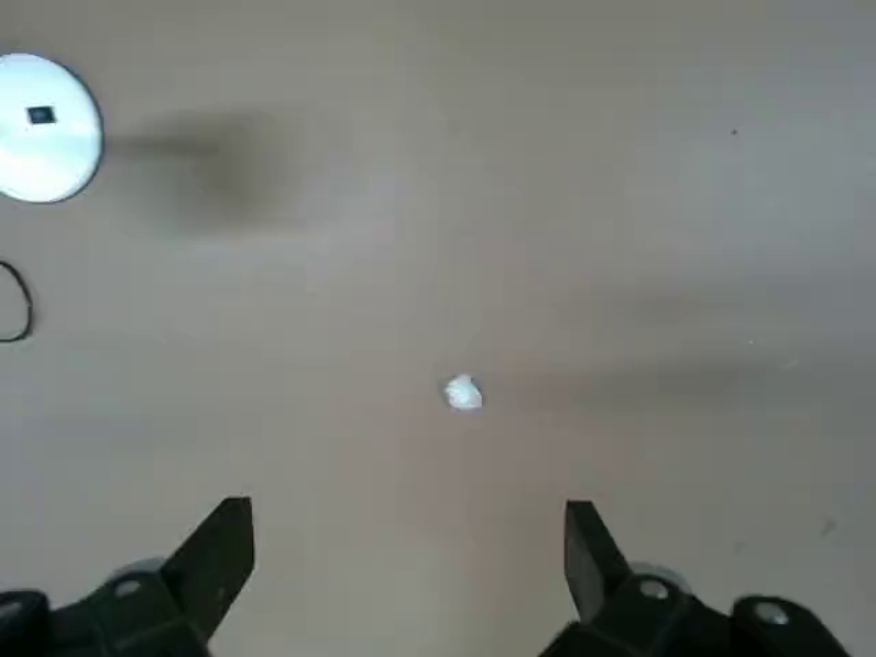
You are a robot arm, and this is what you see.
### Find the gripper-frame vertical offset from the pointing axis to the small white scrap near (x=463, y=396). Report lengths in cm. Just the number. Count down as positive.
5.4

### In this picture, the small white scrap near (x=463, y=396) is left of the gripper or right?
right

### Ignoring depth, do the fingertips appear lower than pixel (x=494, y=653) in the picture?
no

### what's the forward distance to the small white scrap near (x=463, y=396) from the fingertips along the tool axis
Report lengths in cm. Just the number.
36.2

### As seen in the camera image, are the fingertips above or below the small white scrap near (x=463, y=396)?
below

